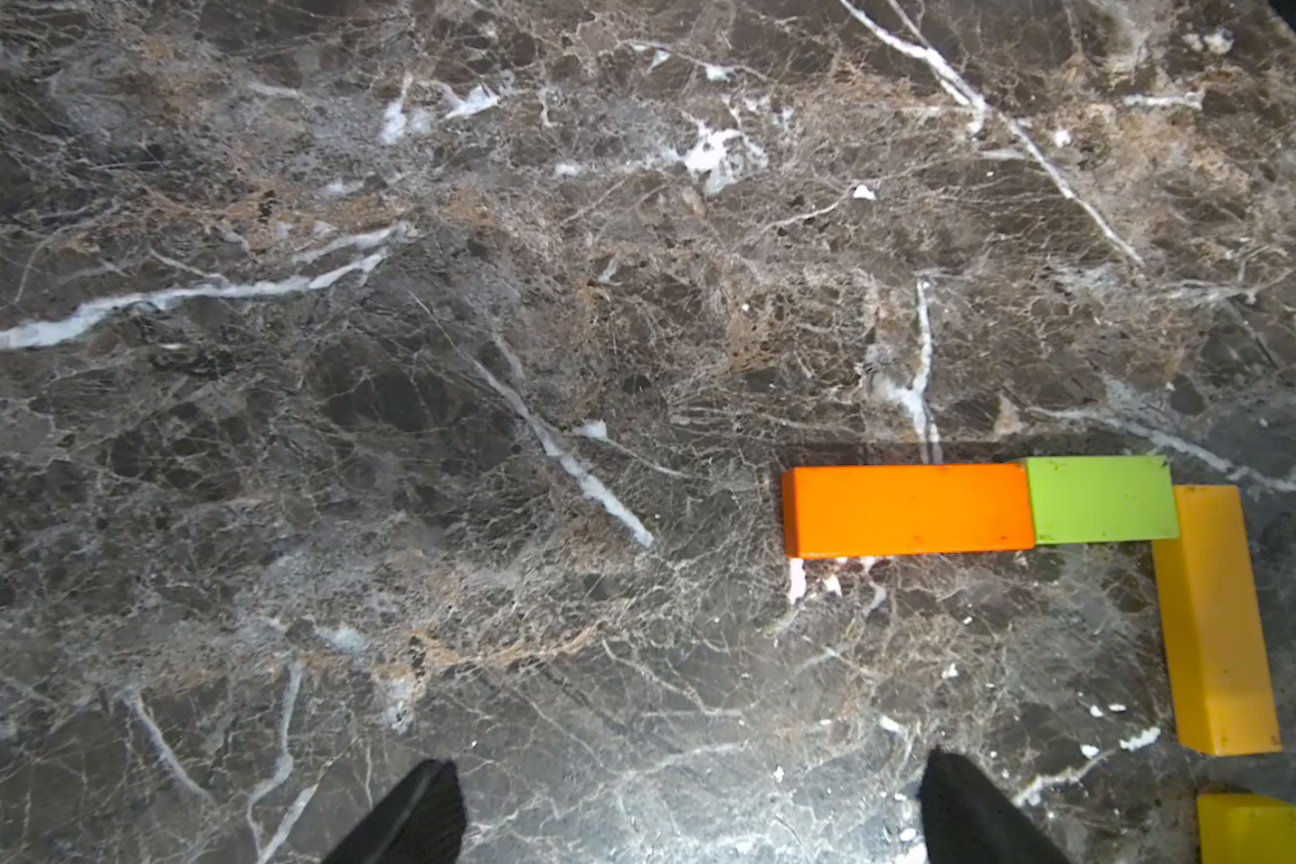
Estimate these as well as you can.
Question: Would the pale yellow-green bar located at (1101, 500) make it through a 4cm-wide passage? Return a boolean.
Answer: True

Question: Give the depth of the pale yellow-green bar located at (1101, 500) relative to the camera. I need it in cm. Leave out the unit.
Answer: 22

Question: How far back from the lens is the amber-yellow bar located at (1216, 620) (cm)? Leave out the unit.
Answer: 22

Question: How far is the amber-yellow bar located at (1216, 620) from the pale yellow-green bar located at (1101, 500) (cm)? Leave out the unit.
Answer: 6

